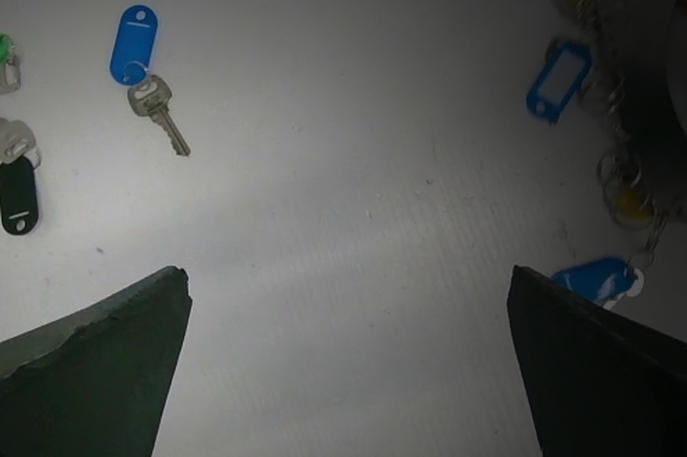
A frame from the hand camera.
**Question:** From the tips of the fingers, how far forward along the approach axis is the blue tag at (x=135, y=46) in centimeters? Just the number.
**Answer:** 19.4

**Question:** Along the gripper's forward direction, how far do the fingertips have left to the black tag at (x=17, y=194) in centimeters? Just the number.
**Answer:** 12.0

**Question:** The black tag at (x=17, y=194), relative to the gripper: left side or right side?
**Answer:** left

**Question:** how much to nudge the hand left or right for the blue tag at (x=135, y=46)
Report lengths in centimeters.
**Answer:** left by 12.9

